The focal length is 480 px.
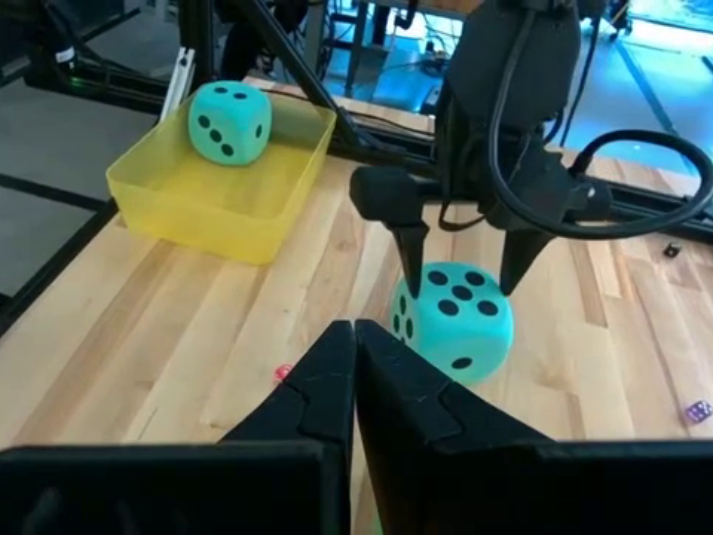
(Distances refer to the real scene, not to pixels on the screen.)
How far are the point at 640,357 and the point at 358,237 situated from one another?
30.9 cm

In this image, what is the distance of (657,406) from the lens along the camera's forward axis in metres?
0.454

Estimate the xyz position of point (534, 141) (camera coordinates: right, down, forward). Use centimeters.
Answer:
(10.4, -7.4, 29.4)

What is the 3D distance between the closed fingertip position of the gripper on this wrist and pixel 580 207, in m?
0.259

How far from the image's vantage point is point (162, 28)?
127.77 inches

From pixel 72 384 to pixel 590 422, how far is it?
0.432 m

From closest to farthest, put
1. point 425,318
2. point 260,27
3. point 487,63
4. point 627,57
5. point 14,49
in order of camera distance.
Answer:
point 487,63 < point 425,318 < point 260,27 < point 14,49 < point 627,57

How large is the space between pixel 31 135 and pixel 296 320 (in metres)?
2.316

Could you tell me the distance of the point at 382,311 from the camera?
1.577ft

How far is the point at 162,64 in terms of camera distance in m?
2.824

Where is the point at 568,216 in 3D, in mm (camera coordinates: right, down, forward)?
(149, -36, 354)

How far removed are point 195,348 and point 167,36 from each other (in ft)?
11.192

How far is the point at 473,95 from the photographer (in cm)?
25.9

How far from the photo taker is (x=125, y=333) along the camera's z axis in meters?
0.408

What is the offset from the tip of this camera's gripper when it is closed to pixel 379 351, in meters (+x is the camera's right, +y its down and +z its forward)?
(0.003, -0.003, -0.022)

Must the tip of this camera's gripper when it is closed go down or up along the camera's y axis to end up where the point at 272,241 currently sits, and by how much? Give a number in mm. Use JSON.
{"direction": "up", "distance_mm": 44}

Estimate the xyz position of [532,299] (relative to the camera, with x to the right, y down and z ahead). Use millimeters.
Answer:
(186, 34, 530)

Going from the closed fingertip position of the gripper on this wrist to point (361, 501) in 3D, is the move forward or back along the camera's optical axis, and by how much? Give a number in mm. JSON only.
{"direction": "forward", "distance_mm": 235}

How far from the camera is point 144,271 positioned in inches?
18.20

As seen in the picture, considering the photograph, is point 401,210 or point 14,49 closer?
point 401,210

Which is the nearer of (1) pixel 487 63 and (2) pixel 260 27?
(1) pixel 487 63

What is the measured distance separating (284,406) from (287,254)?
456mm

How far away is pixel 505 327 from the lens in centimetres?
38.4

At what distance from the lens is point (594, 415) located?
1.428ft

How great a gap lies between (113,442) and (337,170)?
43.5cm

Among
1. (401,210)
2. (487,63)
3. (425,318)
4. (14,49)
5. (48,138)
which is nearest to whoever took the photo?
(487,63)

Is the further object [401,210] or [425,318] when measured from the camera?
[425,318]
